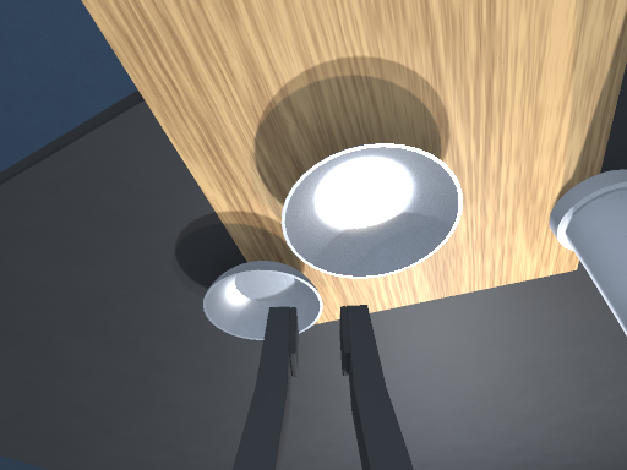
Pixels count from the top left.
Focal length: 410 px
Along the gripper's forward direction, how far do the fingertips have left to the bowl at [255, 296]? 22.2 centimetres
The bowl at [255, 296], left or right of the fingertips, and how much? 6.6 centimetres to the left
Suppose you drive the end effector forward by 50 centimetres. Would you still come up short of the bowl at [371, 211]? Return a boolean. false
